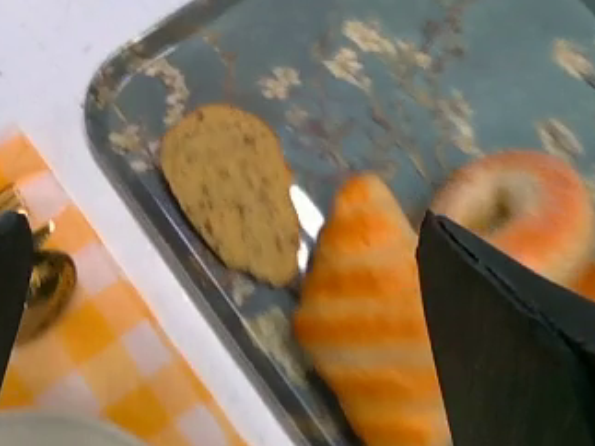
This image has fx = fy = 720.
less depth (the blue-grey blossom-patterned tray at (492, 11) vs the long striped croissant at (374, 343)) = The long striped croissant
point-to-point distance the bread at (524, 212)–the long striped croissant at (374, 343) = 101 mm
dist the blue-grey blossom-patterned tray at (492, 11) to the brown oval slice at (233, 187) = 200 mm
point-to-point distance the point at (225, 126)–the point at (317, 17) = 101 mm
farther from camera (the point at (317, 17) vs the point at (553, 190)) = The point at (317, 17)
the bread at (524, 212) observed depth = 363 mm
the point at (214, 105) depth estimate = 414 mm
